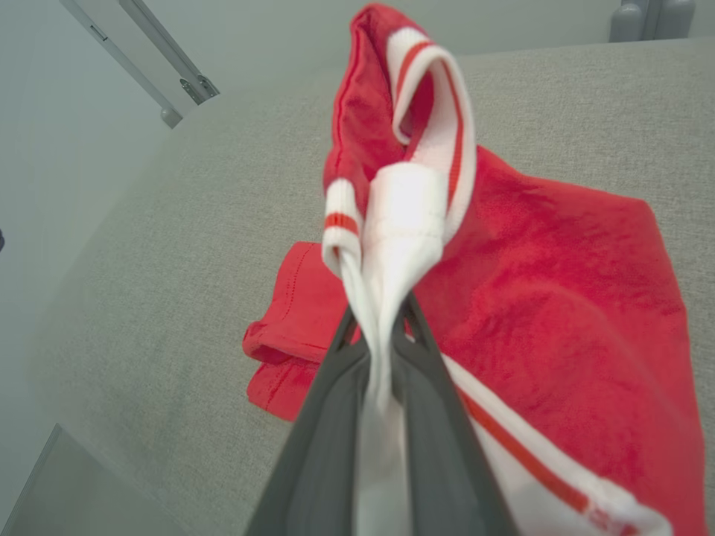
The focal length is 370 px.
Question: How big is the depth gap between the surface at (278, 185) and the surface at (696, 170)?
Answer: 155 mm

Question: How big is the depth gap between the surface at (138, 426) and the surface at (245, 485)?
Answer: 60 mm

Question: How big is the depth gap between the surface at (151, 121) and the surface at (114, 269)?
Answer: 448 mm

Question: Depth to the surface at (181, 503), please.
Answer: 255 mm

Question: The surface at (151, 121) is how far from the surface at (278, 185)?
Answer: 707 mm

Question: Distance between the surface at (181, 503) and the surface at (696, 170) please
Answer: 400 mm

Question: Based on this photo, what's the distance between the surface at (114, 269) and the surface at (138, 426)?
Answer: 204 mm

